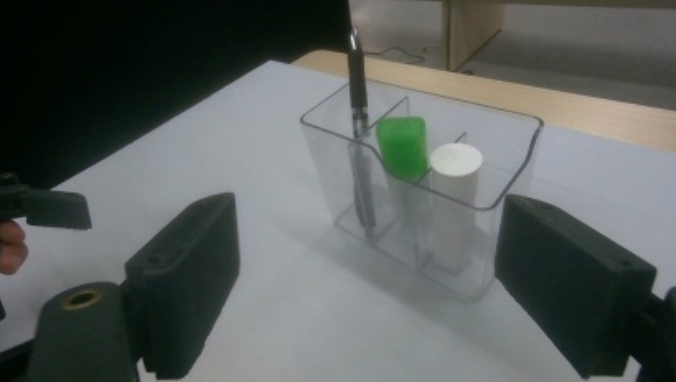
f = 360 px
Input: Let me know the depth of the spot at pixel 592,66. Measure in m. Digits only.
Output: 1.594
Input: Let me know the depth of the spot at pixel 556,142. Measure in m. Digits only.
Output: 0.317
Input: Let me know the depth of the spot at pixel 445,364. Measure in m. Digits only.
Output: 0.202
